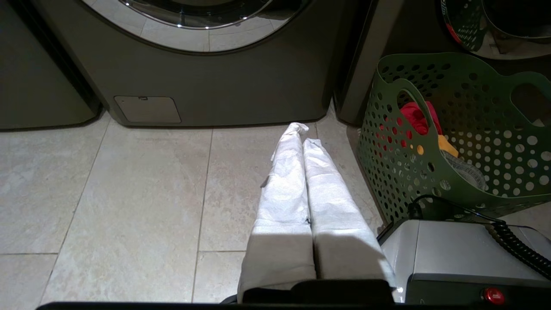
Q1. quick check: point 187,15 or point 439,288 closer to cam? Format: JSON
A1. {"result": "point 439,288"}

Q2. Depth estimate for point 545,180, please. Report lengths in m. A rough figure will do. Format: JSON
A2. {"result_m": 0.53}

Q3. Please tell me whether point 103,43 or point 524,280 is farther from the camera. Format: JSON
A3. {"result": "point 103,43"}

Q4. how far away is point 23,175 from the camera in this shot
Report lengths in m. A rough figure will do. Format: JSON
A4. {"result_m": 0.75}

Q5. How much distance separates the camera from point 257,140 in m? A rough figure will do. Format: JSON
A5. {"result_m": 0.85}

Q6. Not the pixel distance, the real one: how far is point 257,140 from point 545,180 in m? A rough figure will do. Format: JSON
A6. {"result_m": 0.66}

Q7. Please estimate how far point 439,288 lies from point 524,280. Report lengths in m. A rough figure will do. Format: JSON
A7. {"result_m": 0.13}

